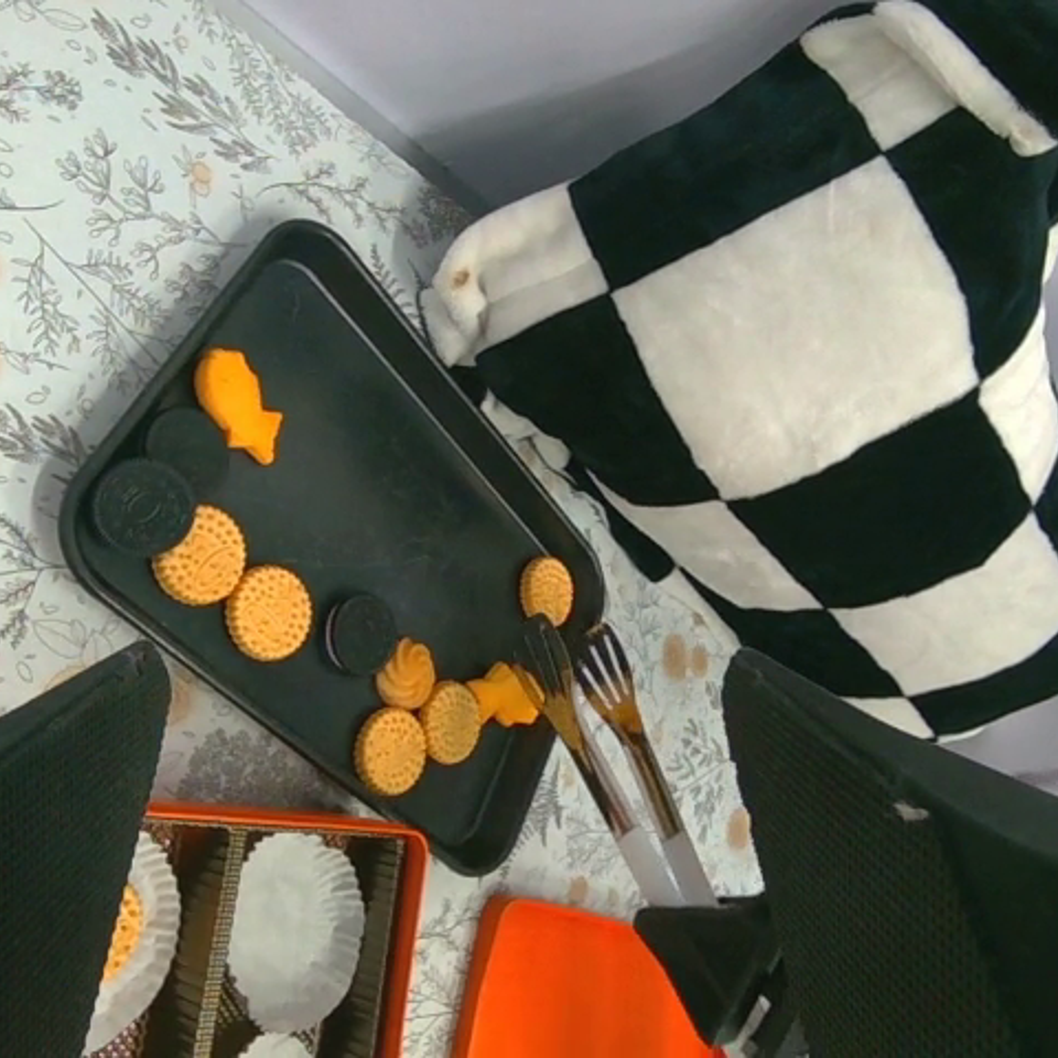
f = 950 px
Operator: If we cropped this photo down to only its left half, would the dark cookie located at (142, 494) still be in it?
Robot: yes
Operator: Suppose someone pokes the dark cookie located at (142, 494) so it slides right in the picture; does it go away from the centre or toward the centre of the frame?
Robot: toward the centre
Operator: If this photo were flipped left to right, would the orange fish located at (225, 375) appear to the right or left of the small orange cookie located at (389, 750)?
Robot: right
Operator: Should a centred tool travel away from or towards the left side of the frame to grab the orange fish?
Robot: towards
